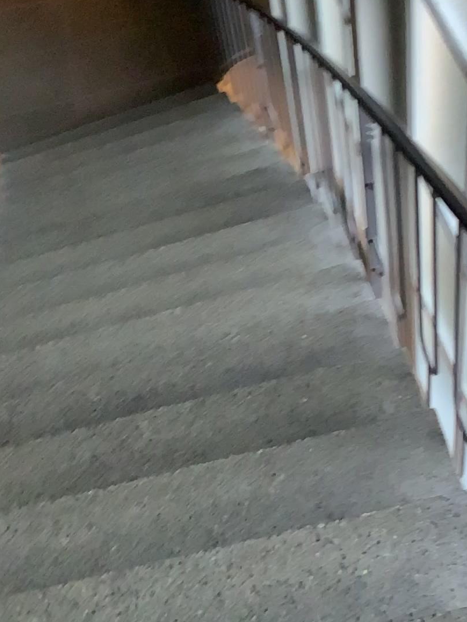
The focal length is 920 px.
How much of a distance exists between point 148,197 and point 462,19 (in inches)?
89.0

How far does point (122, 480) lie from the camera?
263cm

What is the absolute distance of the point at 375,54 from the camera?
11.5 ft

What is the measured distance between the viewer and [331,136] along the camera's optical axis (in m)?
3.84

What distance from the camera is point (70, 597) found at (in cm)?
220

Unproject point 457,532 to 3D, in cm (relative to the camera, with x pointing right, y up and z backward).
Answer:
(51, -50, -209)

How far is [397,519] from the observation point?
2179 mm

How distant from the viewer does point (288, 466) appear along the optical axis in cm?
249

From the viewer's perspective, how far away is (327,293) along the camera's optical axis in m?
3.33

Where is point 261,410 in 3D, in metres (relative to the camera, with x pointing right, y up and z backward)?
(0.09, -0.29, -2.75)

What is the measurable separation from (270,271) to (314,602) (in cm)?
175

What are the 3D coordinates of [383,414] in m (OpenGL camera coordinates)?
(0.42, -0.29, -2.59)

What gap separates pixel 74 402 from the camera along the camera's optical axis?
9.91 ft

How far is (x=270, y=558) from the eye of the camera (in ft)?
7.08
